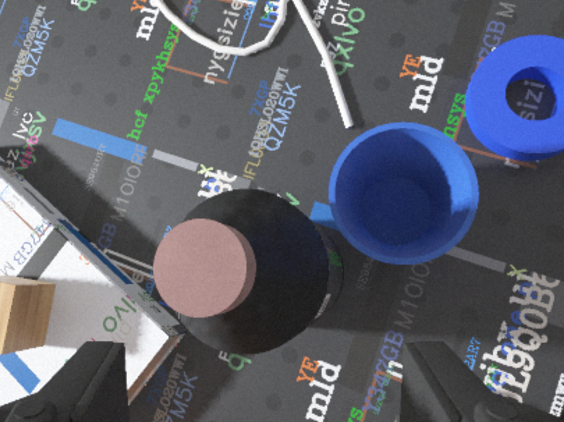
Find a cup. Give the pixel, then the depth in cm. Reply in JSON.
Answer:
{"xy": [403, 192], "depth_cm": 32.3}

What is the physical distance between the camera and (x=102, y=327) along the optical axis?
319 millimetres

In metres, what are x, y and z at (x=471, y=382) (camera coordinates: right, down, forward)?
(0.035, 0.032, 0.100)

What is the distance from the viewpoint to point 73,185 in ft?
1.206

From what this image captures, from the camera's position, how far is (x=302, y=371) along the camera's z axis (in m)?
0.325

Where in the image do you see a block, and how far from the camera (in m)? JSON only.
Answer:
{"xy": [0, 312], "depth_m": 0.289}

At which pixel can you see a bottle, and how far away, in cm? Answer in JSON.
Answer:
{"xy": [226, 269], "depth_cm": 15.8}

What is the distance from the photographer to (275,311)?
189mm

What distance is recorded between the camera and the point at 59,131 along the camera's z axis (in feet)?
1.231

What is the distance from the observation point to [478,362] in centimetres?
30.9

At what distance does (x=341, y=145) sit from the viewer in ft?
1.107

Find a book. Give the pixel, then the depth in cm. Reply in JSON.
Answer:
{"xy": [7, 240], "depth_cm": 33.8}

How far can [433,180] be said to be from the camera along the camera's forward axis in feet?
0.970
